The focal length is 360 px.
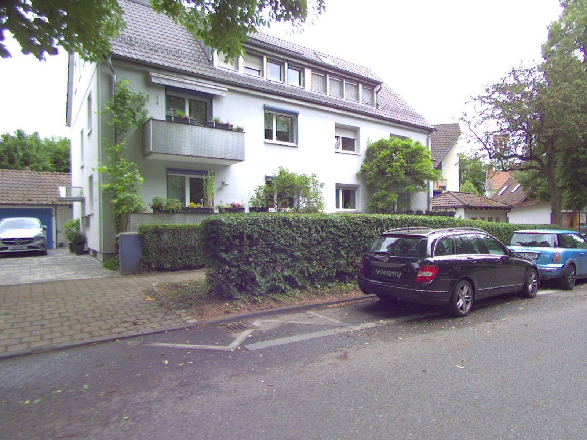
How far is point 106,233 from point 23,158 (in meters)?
23.8

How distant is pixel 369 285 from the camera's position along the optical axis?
635 cm

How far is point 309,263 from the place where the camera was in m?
7.61

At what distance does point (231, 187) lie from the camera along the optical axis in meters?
14.5

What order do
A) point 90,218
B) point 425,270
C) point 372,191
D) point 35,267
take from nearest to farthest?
1. point 425,270
2. point 35,267
3. point 90,218
4. point 372,191

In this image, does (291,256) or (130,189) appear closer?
(291,256)

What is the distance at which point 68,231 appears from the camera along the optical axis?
655 inches

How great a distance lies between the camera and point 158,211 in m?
11.1

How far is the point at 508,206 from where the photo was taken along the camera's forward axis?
1316 inches

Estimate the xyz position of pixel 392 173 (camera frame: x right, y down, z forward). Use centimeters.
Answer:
(488, -220, 1782)

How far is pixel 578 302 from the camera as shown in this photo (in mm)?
6960

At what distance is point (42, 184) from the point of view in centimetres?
2006

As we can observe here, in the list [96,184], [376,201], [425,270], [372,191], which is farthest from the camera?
[372,191]

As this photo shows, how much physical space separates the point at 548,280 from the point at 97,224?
13428 mm

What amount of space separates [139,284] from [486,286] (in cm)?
704

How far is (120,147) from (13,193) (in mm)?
11033

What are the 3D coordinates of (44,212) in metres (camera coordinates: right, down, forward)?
(-13.10, -0.39, 19.14)

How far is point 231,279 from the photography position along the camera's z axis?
661 cm

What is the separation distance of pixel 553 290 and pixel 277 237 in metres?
6.45

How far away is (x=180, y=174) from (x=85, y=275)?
18.3 feet

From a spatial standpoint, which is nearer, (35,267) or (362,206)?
(35,267)

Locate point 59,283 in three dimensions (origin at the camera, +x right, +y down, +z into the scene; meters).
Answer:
(-5.15, 1.35, 8.02)

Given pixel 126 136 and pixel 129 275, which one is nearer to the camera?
pixel 129 275
